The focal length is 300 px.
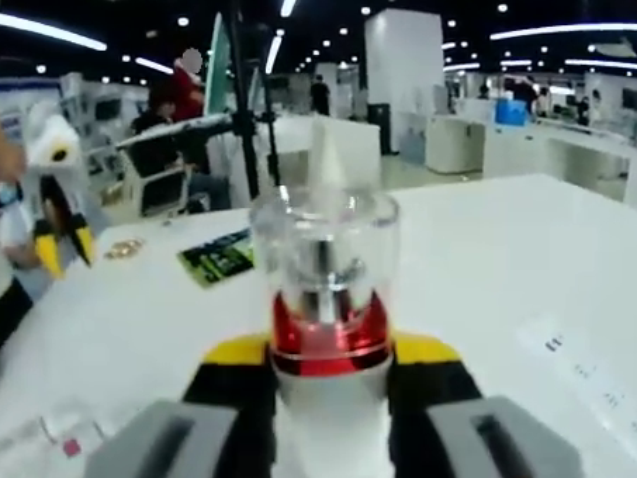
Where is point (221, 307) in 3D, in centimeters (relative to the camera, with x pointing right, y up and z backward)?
(-10.4, -7.5, -29.9)

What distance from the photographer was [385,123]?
423.8 centimetres

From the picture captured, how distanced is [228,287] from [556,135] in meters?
2.736

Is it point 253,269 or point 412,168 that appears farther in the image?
point 412,168

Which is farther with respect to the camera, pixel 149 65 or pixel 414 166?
pixel 149 65

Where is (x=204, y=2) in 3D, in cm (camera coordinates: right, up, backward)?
(-165.8, 320.3, -285.8)

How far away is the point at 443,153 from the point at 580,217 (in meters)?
3.221

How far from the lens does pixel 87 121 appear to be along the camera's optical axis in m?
3.809

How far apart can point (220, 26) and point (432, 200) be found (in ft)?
1.951

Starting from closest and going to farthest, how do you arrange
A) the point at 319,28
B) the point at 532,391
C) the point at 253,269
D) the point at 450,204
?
1. the point at 532,391
2. the point at 253,269
3. the point at 450,204
4. the point at 319,28

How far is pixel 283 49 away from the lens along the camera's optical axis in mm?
4449

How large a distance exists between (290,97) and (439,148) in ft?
8.420

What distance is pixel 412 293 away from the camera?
0.299 metres

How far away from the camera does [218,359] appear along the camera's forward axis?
0.302 ft

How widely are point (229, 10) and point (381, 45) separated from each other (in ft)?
13.559

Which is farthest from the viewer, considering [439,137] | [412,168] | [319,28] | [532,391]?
[319,28]

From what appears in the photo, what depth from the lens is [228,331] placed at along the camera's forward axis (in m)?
0.266

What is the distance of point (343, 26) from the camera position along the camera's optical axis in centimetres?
424.2

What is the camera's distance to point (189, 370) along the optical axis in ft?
0.712

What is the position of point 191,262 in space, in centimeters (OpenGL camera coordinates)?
(-17.7, -3.6, -38.7)

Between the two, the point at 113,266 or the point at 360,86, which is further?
the point at 360,86

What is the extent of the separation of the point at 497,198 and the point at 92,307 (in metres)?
0.723

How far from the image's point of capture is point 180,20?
3.254m
